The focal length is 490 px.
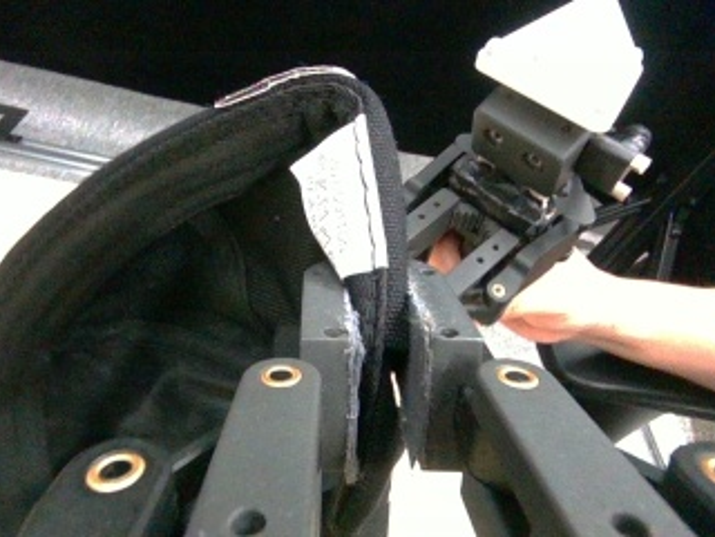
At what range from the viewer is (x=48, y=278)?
0.096 m

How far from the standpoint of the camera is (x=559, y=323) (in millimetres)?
274

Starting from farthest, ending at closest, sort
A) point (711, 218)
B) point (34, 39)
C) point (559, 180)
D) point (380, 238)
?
point (711, 218)
point (34, 39)
point (559, 180)
point (380, 238)

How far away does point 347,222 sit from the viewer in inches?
3.69

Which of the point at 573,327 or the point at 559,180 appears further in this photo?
the point at 573,327

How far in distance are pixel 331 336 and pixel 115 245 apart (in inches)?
2.16

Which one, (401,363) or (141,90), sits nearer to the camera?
(401,363)

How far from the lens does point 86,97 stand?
1316mm

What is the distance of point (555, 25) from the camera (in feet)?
0.566

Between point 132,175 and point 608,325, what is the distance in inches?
10.90

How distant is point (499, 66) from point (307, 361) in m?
0.143

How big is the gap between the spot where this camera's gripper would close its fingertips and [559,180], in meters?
0.113

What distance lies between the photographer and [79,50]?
1.209 m

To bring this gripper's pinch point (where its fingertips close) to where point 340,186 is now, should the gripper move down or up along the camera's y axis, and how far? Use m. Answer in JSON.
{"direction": "up", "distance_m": 0.023}

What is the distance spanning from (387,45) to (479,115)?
108.3 cm

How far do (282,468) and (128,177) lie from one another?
0.067m

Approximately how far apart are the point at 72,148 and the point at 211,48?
44.2 cm

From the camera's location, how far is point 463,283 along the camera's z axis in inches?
8.00

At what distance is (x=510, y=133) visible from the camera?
183mm

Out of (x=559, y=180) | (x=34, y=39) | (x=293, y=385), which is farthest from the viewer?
(x=34, y=39)

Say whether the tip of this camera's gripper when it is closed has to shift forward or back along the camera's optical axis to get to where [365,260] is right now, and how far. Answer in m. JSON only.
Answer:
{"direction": "back", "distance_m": 0.021}

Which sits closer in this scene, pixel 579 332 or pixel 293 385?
pixel 293 385

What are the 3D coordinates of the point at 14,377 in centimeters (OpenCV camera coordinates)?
(-8.3, 2.6, 11.1)

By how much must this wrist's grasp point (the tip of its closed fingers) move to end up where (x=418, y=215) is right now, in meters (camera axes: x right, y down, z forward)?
(0.025, -0.031, 0.107)

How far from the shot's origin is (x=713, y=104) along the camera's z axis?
3.963ft

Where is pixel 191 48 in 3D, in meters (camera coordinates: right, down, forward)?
(-0.424, -0.559, 1.202)

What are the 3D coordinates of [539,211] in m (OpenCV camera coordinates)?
(0.075, -0.023, 0.205)
